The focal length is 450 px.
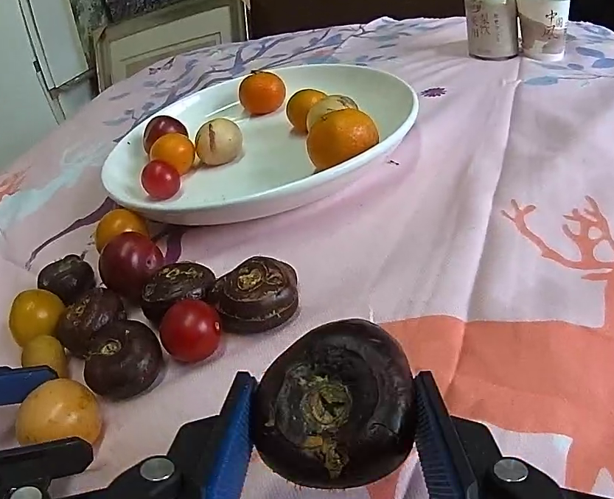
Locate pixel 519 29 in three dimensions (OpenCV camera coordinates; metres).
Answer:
(0.255, -0.274, 0.468)

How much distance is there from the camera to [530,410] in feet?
0.481

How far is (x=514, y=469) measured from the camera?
0.229 ft

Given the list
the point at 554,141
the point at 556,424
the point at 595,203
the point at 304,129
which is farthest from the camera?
the point at 304,129

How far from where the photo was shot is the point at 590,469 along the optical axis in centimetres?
12.1

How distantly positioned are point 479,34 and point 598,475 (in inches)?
19.75

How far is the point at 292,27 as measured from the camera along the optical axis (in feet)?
4.230

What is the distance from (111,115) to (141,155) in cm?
26.7

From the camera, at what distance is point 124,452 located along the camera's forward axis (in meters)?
0.168

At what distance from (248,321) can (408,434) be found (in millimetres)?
116

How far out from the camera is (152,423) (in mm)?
179

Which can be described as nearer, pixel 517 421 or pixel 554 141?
pixel 517 421

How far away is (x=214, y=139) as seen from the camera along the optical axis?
13.36 inches

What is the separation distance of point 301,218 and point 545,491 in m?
0.236

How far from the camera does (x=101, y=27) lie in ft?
4.885

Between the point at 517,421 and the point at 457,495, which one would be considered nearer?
the point at 457,495

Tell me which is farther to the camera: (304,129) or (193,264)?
(304,129)

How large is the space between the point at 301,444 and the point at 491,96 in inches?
15.07

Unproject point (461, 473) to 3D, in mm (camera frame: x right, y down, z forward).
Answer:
(28, 41, 73)

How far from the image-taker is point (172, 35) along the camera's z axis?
1366 millimetres

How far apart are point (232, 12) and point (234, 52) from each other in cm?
69.2

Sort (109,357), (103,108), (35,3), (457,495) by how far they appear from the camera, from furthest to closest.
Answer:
(35,3) > (103,108) > (109,357) > (457,495)

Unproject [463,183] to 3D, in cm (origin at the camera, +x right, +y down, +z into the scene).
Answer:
(10.0, -4.3, 27.8)
